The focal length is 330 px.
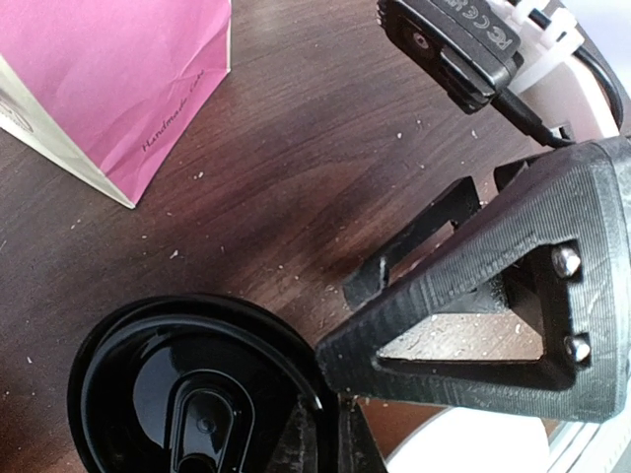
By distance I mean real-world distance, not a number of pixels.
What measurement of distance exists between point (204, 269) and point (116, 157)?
0.077 m

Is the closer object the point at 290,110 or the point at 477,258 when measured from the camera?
the point at 477,258

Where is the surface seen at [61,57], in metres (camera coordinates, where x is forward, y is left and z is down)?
(0.063, 0.075, -0.054)

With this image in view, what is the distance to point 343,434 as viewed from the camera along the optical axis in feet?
0.232

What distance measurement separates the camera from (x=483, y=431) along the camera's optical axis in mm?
96

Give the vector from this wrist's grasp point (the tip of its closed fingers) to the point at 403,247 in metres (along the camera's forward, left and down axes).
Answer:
(0.048, -0.033, -0.051)

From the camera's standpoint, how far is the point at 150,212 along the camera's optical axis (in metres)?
0.170

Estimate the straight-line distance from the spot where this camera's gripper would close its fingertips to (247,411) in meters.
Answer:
0.025

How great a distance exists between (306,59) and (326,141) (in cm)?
6.7

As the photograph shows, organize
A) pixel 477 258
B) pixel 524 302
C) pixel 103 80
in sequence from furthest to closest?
1. pixel 524 302
2. pixel 103 80
3. pixel 477 258

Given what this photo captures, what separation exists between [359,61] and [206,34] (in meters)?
0.121

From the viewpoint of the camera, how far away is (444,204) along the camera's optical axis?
0.137 metres

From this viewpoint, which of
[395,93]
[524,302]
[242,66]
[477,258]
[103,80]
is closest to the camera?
[477,258]

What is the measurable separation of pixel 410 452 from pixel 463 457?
0.022 m

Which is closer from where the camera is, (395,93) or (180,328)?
(180,328)

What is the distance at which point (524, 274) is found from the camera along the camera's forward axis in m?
0.116

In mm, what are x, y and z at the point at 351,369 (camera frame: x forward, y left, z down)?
(80, -7, 31)

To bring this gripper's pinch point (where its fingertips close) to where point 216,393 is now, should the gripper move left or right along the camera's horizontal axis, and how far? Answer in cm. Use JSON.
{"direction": "left", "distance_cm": 3.6}

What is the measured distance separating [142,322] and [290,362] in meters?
0.044

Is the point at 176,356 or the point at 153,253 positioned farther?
the point at 153,253

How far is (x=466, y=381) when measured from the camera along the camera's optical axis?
70 mm

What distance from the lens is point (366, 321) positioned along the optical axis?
0.249 ft

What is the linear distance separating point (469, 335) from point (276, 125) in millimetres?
183

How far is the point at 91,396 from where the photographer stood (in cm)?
7.8

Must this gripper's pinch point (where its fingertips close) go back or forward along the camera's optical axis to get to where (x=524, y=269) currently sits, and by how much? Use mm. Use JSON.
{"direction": "forward", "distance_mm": 23}

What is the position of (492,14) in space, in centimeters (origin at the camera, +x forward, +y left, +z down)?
(7.4, -5.0, -6.9)

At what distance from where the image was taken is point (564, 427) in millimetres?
209
